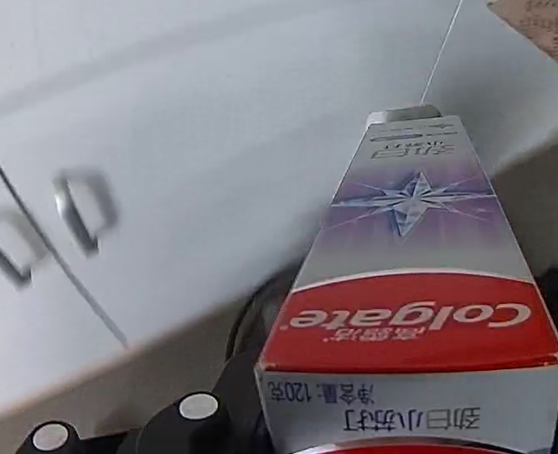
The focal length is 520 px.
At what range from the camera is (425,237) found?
0.116m

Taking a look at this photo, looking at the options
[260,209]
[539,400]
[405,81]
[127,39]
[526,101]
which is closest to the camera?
[539,400]

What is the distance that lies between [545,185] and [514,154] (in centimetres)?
23.1

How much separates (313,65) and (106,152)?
0.514 feet

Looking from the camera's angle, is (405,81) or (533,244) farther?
(533,244)

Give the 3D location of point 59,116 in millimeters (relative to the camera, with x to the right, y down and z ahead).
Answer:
(-130, -59, 279)

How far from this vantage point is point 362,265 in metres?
0.109

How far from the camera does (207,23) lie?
0.272 m

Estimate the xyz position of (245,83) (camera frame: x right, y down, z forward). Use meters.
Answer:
(-0.024, -0.094, 0.340)

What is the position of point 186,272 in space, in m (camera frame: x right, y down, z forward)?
(-0.103, 0.050, 0.568)

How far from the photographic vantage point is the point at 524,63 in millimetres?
522

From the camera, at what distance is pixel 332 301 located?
3.78 inches

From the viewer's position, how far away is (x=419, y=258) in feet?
0.352

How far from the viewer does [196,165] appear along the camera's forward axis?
0.401 m

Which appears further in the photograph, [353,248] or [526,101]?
[526,101]

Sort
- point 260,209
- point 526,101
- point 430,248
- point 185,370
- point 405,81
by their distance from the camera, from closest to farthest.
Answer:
1. point 430,248
2. point 405,81
3. point 260,209
4. point 526,101
5. point 185,370

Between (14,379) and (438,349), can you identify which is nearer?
(438,349)

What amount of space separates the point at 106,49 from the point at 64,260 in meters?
0.222

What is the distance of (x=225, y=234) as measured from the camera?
0.535 m

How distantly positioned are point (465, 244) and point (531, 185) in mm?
1019

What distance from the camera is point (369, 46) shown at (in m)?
0.366

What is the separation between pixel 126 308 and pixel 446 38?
1.411 feet

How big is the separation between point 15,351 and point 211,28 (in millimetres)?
418
